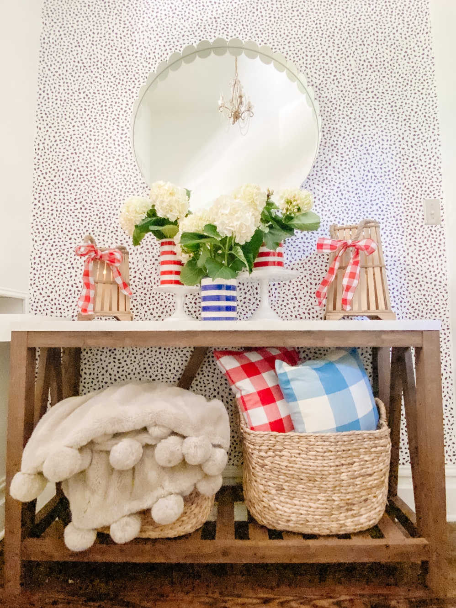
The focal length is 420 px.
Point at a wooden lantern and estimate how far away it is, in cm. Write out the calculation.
Position in the image: (368, 277)
Edges: (360, 222), (362, 315)
Apparent size = sqrt((362 - 360)**2 + (315 - 222)**2) = 93 px
Real size ~ 38.7 cm
Depth = focal length * real size / apparent size = 420 * 38.7 / 93 = 174.8 cm
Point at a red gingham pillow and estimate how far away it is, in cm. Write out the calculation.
Position in the image: (259, 385)
Edges: (245, 351), (278, 432)
Apparent size = sqrt((278 - 245)**2 + (432 - 351)**2) = 87 px
Real size ~ 31.9 cm
Depth = focal length * real size / apparent size = 420 * 31.9 / 87 = 154.0 cm
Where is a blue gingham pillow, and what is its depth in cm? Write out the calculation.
Position in the image: (329, 393)
Edges: (278, 376), (376, 408)
Apparent size = sqrt((376 - 278)**2 + (408 - 376)**2) = 103 px
Real size ~ 35.8 cm
Depth = focal length * real size / apparent size = 420 * 35.8 / 103 = 146.0 cm
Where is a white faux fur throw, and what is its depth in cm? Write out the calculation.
Position in the image: (124, 457)
Edges: (9, 488), (228, 430)
Apparent size = sqrt((228 - 9)**2 + (488 - 430)**2) = 227 px
Real size ~ 69.2 cm
Depth = focal length * real size / apparent size = 420 * 69.2 / 227 = 128.0 cm
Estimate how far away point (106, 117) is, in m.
1.971
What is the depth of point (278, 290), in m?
1.936
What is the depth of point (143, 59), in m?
1.974
